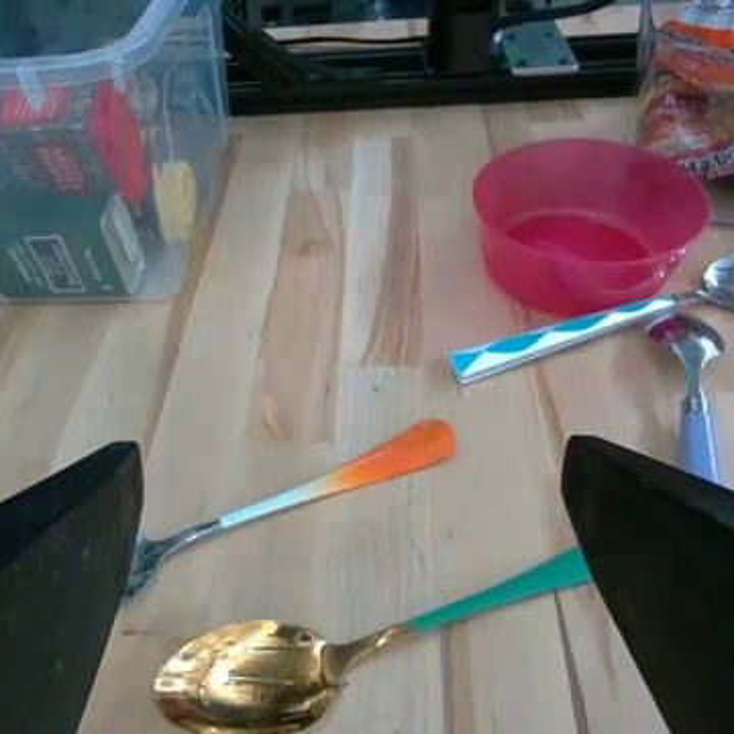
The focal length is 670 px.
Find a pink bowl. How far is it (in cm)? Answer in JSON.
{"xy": [592, 211], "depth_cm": 40.2}
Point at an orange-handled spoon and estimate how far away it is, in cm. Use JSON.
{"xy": [421, 447], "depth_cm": 30.0}
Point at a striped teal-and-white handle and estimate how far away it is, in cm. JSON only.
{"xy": [506, 353], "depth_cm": 32.3}
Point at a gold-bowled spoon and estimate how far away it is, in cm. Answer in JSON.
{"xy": [253, 679], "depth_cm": 22.0}
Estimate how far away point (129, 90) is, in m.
0.295
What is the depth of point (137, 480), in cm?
10.5
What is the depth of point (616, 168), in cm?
38.7
